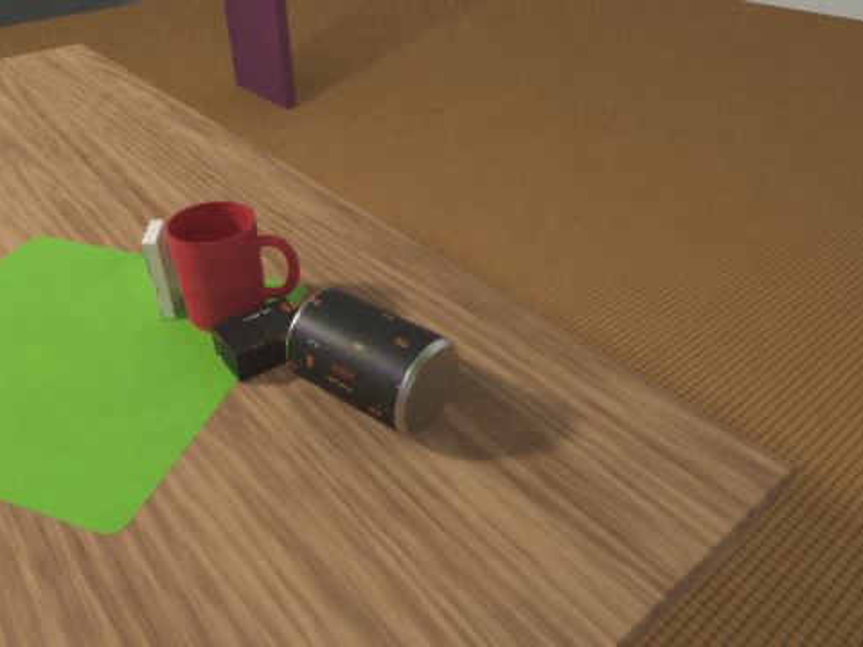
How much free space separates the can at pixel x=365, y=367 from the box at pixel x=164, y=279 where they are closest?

14.8 cm

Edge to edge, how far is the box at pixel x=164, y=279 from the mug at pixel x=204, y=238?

0.9 cm

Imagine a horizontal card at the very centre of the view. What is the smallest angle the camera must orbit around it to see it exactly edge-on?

37°

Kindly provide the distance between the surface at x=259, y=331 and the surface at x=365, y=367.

12.2 cm

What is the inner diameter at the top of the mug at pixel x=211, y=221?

7.1 cm

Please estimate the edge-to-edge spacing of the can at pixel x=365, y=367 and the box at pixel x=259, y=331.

1.7 cm

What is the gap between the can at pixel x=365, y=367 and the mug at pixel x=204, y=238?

6.0 cm

